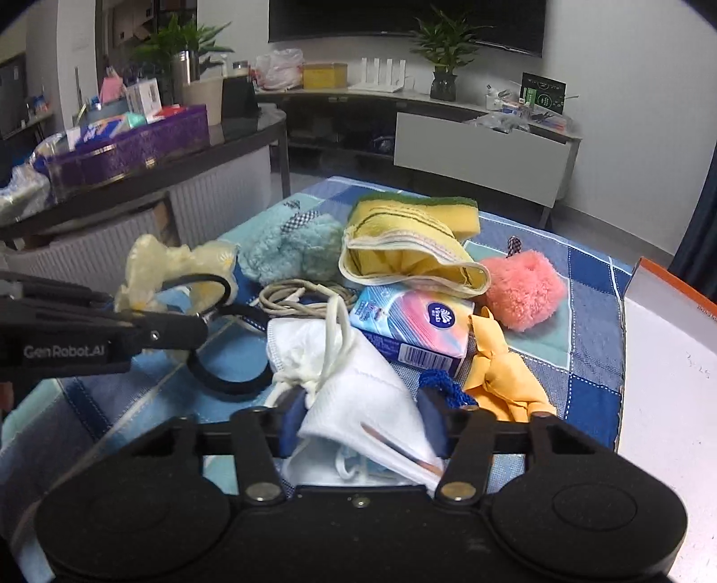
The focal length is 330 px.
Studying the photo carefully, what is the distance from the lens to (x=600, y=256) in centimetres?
32.7

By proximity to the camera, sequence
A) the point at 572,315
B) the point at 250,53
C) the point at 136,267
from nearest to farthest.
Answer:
1. the point at 136,267
2. the point at 572,315
3. the point at 250,53

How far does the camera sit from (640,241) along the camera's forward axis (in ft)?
3.887

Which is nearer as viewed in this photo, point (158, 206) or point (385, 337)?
point (385, 337)

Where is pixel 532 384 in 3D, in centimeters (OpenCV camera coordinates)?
(9.7, 3.9, 16.9)

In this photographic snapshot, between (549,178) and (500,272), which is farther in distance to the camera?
(549,178)

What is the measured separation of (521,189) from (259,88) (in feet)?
4.252

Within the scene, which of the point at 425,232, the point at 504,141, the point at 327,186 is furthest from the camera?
the point at 504,141

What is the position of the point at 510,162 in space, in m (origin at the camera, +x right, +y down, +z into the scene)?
(0.493, -0.501, 0.945)

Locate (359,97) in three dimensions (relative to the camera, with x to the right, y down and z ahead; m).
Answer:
(-0.006, -0.871, 1.142)

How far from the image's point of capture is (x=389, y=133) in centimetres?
124.0

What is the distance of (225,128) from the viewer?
0.537 m

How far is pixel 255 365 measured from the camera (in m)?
0.201

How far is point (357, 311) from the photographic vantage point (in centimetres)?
20.3

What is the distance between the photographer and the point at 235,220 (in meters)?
0.600

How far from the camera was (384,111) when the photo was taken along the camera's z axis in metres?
1.181

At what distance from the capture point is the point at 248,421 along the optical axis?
0.087 meters

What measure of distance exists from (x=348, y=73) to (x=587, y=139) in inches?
46.78

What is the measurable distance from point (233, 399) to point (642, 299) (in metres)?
0.376

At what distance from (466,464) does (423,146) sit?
1.176m

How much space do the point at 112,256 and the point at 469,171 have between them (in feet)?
3.481

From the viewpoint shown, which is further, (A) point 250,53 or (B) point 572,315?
(A) point 250,53

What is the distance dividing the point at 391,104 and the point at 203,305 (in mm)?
1278
